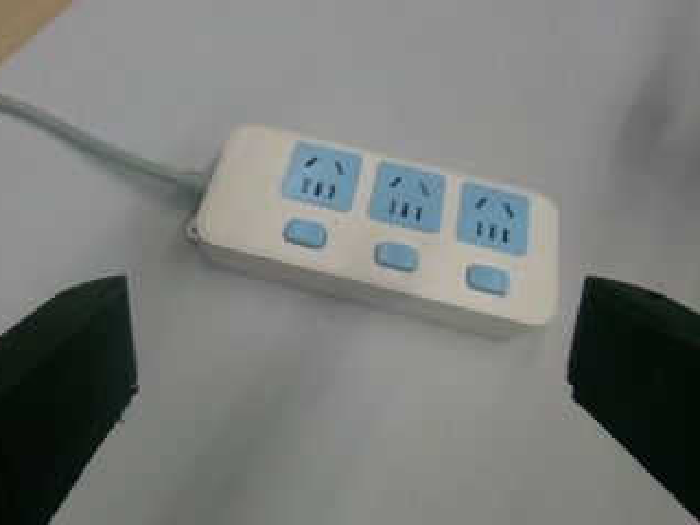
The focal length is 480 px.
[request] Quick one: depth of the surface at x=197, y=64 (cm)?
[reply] about 28.4 cm
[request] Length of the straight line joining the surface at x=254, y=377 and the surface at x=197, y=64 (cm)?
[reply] about 19.4 cm
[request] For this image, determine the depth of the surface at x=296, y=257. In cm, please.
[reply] about 21.2 cm
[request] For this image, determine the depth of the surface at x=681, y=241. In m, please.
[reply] about 0.278 m
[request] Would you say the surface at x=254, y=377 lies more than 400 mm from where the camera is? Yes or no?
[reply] no
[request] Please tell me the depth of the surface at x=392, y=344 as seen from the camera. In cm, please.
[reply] about 23.2 cm
